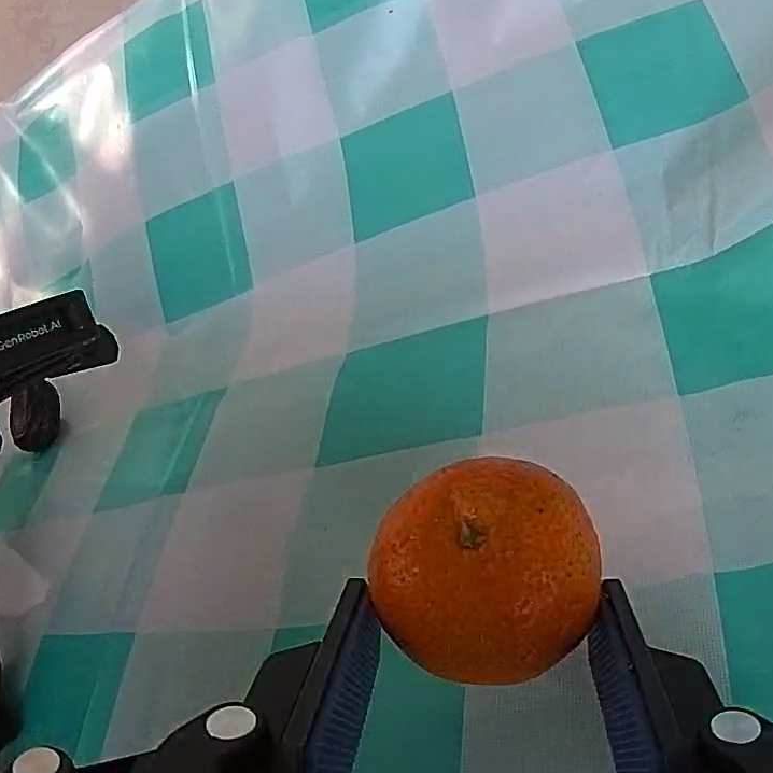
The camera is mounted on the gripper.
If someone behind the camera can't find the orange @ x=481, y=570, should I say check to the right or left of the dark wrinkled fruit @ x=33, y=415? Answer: right
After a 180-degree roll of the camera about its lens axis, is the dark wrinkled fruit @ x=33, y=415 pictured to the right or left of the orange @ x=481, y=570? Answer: right
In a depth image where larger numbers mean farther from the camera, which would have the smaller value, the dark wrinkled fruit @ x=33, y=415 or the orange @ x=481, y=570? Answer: the orange
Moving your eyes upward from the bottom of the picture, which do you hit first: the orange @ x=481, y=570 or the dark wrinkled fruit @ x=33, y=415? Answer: the orange
